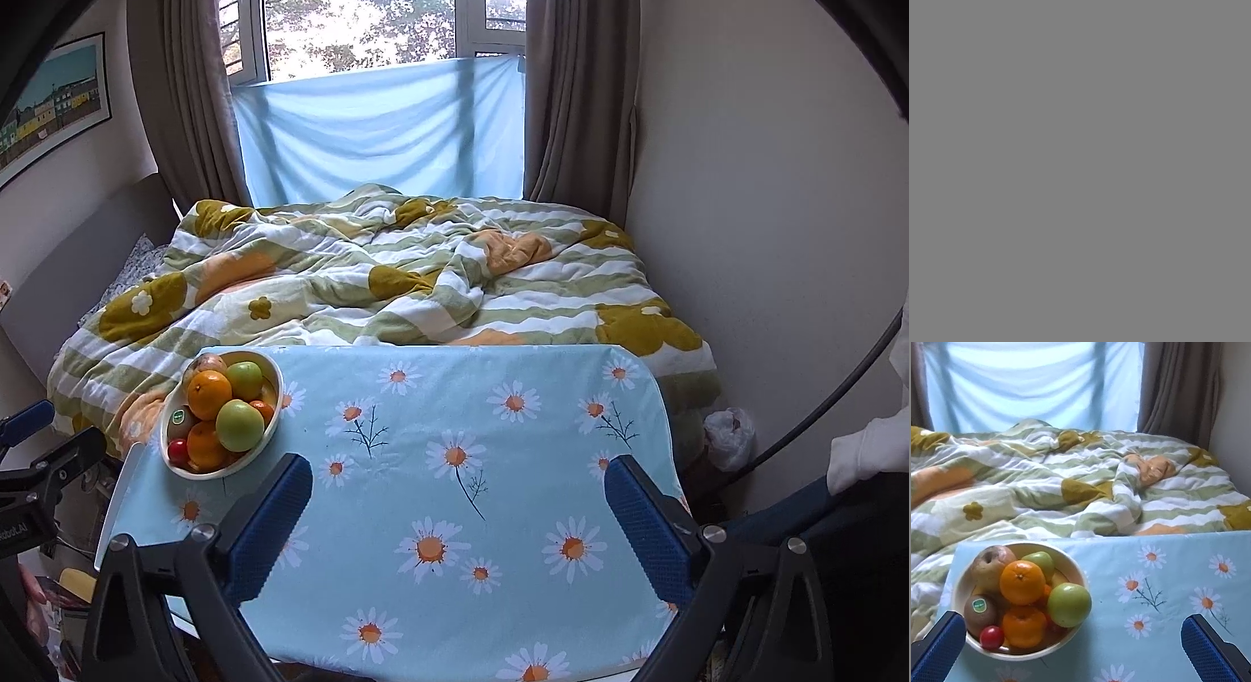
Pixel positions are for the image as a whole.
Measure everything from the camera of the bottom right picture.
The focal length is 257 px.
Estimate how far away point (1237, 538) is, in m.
0.487
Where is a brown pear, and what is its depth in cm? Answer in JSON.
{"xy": [990, 563], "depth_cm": 34.3}
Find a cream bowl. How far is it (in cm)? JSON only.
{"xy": [1070, 565], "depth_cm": 39.2}
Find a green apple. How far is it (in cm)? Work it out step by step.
Position in the image: (1069, 605)
Edges: (1063, 627), (1074, 583)
Span in pixels = sqrt((1074 - 1063)^2 + (627 - 583)^2) = 45 px
Physical span ≈ 5.4 cm
Depth = focal length * physical span / span in pixels = 257 * 5.4 / 45 = 30.8 cm
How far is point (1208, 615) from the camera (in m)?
0.359
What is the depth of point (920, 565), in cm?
64.9
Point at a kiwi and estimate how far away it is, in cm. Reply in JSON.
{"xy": [980, 609], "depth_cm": 31.8}
